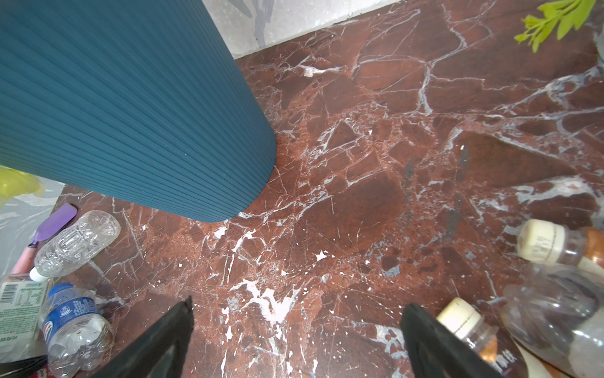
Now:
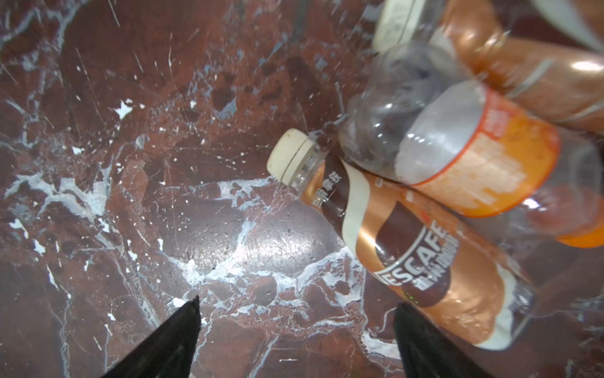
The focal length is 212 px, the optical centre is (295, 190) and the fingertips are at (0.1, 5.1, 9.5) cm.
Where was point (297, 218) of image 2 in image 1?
out of view
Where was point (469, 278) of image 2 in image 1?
out of view
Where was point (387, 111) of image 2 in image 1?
[555, 309]
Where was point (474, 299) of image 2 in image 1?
out of view
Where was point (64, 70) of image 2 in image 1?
[296, 229]
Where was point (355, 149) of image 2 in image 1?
[523, 332]
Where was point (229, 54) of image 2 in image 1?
[398, 237]
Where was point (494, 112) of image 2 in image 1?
out of view
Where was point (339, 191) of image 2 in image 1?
[516, 371]
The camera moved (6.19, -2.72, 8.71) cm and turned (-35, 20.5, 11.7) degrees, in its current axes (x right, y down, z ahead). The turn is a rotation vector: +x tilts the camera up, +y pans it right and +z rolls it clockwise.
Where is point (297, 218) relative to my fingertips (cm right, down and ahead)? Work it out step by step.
Same point in image 1: out of view, so can't triangulate
Depth: about 16.8 cm
Right of the camera = (x - centre x) * depth / focal length = (297 - 295) * 16.8 / 212 = 0.2 cm
Down from the camera = (y - centre y) * depth / focal length = (218 - 190) * 16.8 / 212 = 2.2 cm
Offset = (right, down, depth) - fingertips = (0.2, 2.2, 16.8) - (0.1, 5.1, 9.5) = (0.1, -2.9, 7.3) cm
Would the fingertips close on that exact spot? no
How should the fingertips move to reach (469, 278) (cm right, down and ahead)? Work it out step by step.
Same point in image 1: out of view, so can't triangulate
Depth: about 11.0 cm
Right of the camera: about 9.1 cm
Down from the camera: about 4.3 cm
Offset = (right, down, depth) - fingertips = (9.1, 4.3, 11.0) - (0.1, 5.1, 9.5) = (9.0, -0.8, 1.5) cm
Would the fingertips close on that exact spot? no
